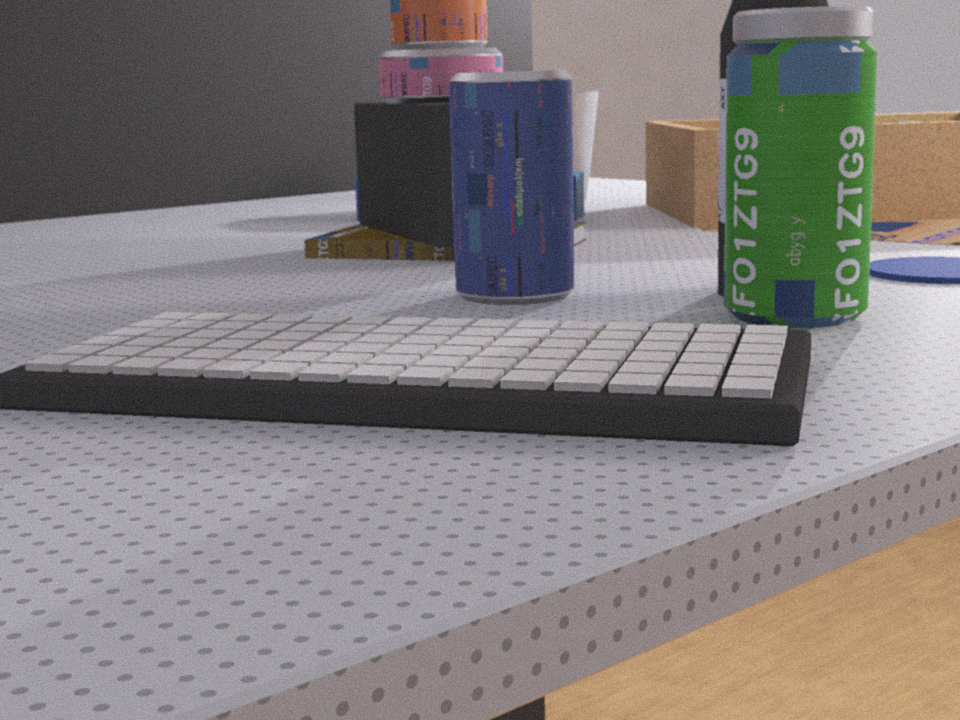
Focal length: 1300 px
Query: Which is the more faraway one, the jar near x=799, y=166 or the keyboard near x=437, y=375?
Result: The jar.
Query: The can near x=430, y=72 is how far from the camera? [m]
Result: 0.862 metres.
Query: in the picture how much farther away the surface at x=350, y=219 is than the surface at x=763, y=431
[m]
Result: Around 0.727 metres, I think.
